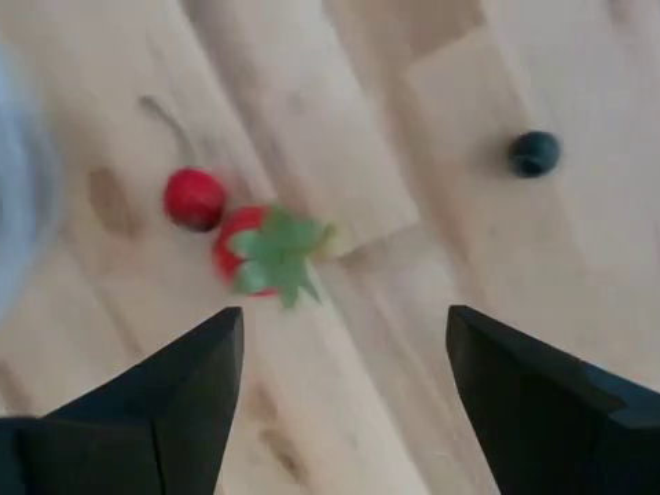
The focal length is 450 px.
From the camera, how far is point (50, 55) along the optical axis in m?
0.166

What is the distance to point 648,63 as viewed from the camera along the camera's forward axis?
0.457 feet

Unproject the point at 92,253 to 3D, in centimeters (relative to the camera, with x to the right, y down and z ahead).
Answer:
(-10.1, 0.3, 18.4)

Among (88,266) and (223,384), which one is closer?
(223,384)

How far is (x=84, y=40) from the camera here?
16.3cm

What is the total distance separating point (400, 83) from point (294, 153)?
0.043 metres

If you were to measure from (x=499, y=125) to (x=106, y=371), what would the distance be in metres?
0.191

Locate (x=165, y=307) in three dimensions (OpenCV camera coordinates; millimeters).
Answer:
(-69, 25, 185)

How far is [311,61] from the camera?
153mm

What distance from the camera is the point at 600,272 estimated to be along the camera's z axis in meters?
0.157

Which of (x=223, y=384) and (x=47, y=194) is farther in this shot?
(x=47, y=194)

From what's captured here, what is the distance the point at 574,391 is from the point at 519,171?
0.100 meters

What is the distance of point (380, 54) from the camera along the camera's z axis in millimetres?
149

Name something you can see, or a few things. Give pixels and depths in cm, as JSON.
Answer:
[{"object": "loose strawberry", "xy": [259, 253], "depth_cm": 13.7}, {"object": "cherry", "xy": [194, 197], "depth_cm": 15.3}, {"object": "blueberry", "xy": [535, 153], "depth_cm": 14.1}]

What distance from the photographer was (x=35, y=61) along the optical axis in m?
0.168

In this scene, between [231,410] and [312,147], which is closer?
[231,410]

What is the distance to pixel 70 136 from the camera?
0.173 metres
